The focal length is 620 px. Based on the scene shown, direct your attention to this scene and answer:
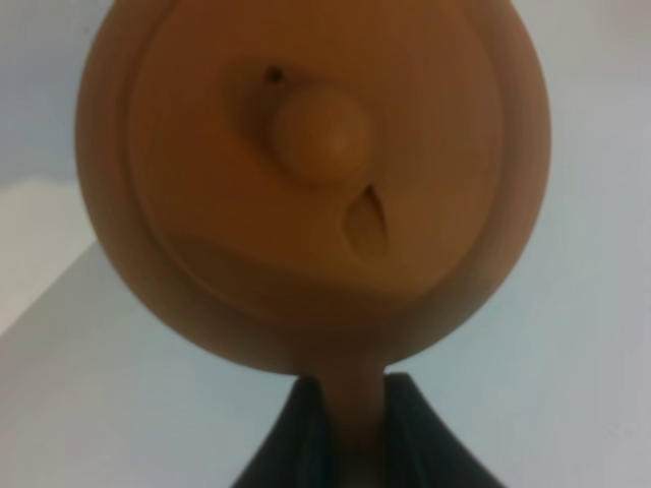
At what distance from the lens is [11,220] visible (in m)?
0.25

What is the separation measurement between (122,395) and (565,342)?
0.22 m

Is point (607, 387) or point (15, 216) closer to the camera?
point (15, 216)

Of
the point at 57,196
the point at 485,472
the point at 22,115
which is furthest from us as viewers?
the point at 57,196

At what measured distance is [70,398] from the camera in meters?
0.30

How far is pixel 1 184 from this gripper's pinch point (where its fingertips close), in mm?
175

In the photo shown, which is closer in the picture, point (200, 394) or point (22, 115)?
point (22, 115)

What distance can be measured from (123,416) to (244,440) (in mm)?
59

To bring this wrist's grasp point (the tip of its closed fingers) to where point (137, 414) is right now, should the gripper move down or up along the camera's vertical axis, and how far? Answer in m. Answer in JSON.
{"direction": "down", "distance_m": 0.050}

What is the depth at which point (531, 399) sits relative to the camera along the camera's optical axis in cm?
32.4

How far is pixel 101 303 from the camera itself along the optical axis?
0.28 m

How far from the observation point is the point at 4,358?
11.60 inches

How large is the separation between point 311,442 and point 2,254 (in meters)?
0.23

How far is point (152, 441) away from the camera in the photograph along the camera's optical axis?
292 millimetres

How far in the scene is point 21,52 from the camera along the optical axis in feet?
0.64

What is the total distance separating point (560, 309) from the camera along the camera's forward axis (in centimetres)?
30.7

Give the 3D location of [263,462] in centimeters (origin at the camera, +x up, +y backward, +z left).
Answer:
(-3.0, -8.7, 0.9)

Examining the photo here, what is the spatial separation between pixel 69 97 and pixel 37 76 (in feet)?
0.07

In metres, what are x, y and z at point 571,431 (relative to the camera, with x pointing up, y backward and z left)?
(-0.098, -0.328, -0.128)

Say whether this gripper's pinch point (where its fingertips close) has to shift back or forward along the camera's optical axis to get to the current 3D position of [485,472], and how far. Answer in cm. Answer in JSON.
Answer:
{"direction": "back", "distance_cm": 4.0}

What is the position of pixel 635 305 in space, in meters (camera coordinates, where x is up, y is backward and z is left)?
(-0.030, -0.306, -0.150)

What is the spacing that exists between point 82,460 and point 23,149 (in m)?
0.15

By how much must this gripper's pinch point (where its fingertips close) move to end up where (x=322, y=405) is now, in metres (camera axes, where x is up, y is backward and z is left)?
(0.003, 0.017, 0.003)

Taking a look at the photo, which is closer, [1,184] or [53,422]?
[1,184]

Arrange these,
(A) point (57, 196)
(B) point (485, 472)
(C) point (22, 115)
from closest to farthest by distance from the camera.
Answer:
(B) point (485, 472) < (C) point (22, 115) < (A) point (57, 196)

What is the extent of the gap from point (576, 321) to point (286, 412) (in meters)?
0.24

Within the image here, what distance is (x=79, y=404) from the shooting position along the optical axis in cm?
29.7
